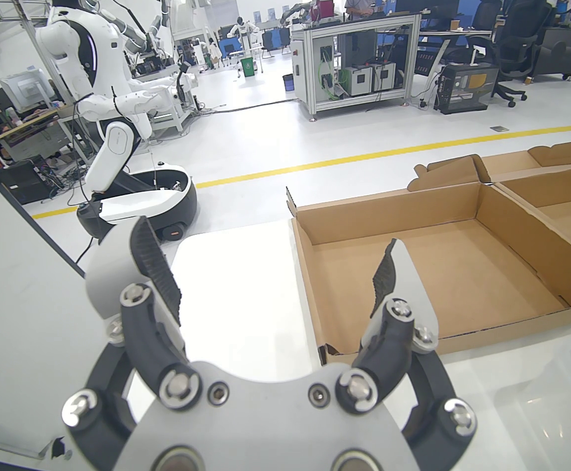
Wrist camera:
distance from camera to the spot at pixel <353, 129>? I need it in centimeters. ~252.7 centimeters
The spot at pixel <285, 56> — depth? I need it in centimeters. ~539.2 centimeters
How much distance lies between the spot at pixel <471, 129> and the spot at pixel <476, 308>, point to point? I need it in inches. ~105.6 inches
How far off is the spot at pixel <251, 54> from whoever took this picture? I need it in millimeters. ~5189 millimeters
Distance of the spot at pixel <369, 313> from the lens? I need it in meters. ~0.318 meters
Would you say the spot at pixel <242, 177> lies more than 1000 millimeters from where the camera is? Yes
